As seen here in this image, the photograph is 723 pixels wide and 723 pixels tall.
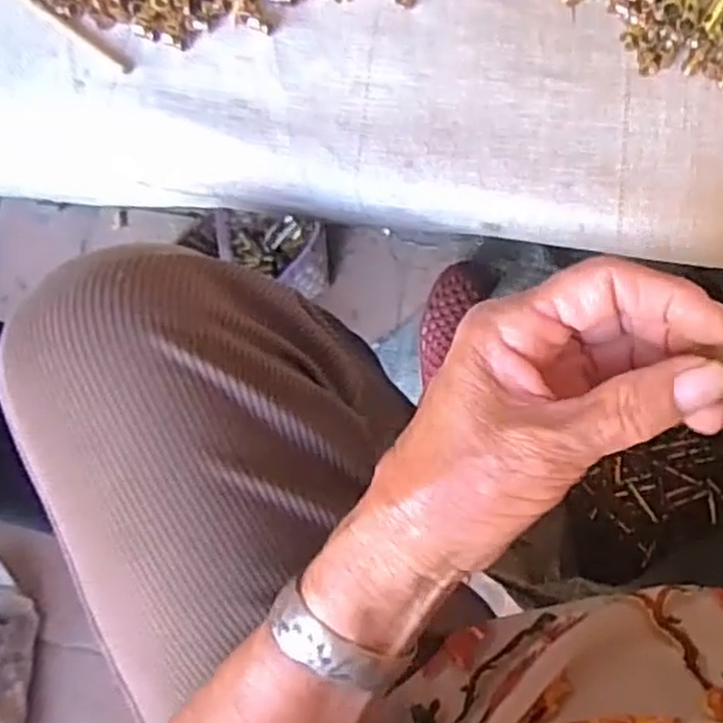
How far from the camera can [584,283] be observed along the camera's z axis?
9.29 inches

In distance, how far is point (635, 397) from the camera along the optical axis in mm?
222

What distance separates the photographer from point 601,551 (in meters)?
0.597

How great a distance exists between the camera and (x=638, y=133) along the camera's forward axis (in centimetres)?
35.1

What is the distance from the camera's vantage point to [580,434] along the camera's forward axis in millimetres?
225

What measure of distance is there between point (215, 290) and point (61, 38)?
180mm

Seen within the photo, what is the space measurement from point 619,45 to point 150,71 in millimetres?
241

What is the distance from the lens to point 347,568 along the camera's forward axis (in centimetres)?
25.9

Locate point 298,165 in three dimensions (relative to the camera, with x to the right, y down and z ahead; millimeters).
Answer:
(-26, -98, 392)

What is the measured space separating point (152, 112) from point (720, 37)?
0.287 m

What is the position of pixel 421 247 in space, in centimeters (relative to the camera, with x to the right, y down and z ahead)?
(7.4, -12.3, 81.9)

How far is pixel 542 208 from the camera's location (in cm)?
36.0

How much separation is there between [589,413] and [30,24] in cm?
37.2

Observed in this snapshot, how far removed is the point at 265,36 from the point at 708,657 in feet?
1.216

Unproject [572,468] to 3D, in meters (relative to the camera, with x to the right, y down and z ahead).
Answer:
(0.068, 0.034, 0.228)

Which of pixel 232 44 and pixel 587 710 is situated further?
pixel 232 44

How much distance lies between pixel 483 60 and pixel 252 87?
0.118 metres

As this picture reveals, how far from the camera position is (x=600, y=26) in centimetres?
36.7

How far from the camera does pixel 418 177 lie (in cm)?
37.4

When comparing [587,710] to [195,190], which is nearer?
[587,710]
